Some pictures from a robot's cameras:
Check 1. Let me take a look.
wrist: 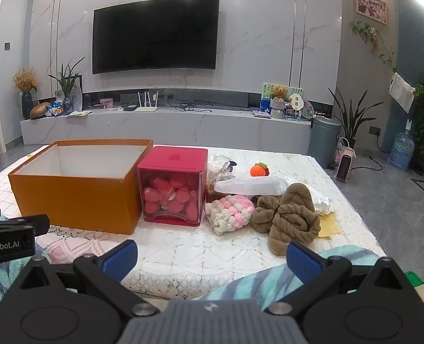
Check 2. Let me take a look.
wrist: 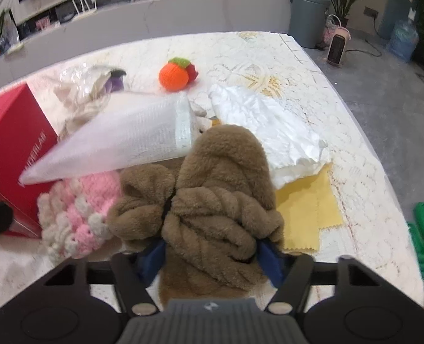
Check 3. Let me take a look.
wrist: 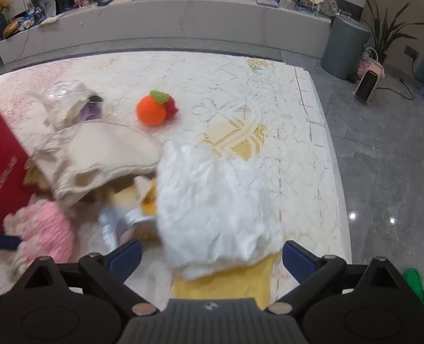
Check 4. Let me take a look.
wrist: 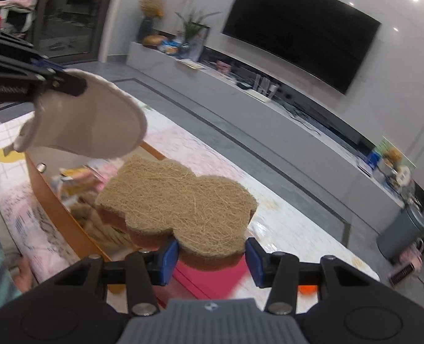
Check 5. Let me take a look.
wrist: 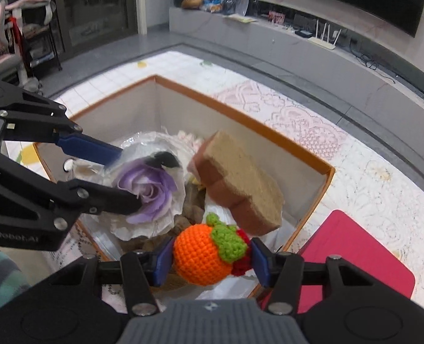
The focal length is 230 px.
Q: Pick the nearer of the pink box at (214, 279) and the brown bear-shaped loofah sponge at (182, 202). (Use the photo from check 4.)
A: the brown bear-shaped loofah sponge
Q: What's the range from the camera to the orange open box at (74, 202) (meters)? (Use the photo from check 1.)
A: 0.366 metres
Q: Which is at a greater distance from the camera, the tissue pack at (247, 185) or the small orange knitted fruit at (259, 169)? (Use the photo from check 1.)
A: the small orange knitted fruit
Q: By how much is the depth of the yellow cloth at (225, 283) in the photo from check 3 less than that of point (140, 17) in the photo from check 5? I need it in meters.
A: 1.787 metres
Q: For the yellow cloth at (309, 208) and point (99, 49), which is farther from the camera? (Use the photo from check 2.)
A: point (99, 49)
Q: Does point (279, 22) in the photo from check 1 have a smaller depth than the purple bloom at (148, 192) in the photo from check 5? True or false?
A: false
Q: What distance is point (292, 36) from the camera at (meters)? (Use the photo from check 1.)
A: 1.725 metres
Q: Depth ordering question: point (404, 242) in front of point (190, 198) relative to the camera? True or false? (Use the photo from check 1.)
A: false
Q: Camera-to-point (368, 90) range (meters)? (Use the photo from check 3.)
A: 0.978 metres
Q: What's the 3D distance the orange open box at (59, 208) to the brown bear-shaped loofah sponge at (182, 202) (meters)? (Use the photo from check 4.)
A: 0.244 metres
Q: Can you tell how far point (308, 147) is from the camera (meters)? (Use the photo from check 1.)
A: 1.907 metres
